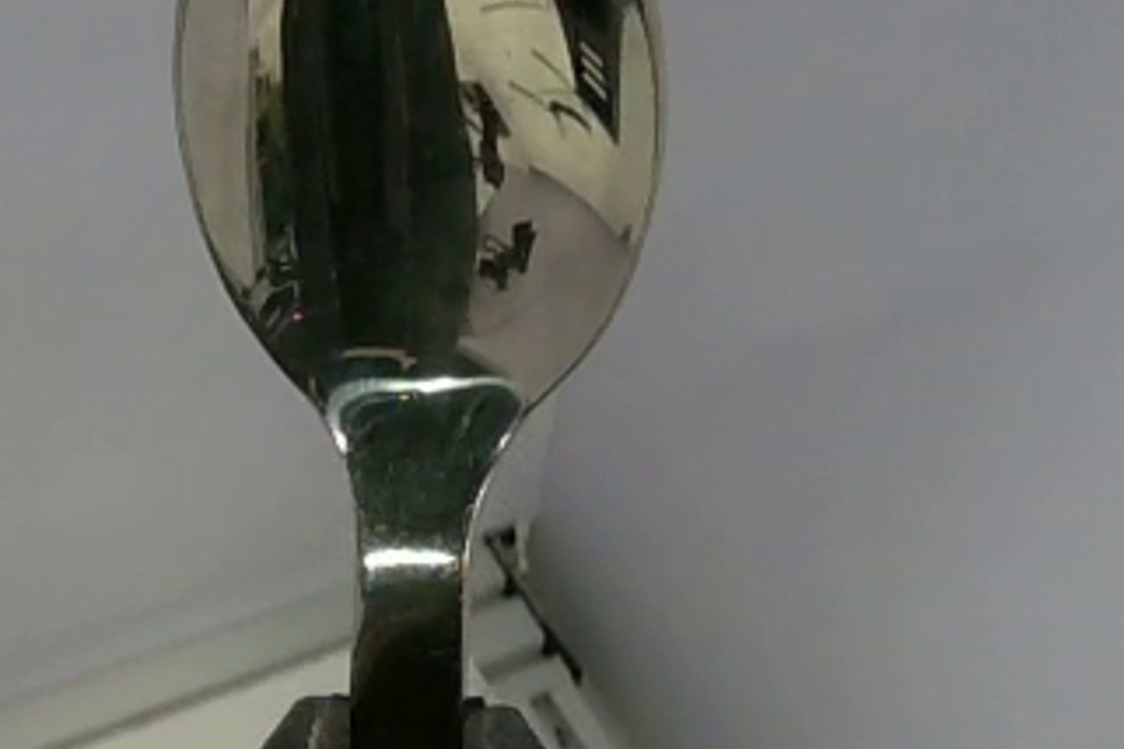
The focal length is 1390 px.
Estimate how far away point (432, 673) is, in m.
0.129
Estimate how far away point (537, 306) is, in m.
0.128
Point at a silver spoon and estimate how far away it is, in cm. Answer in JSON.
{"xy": [421, 99], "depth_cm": 12.0}
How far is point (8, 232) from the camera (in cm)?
34.0
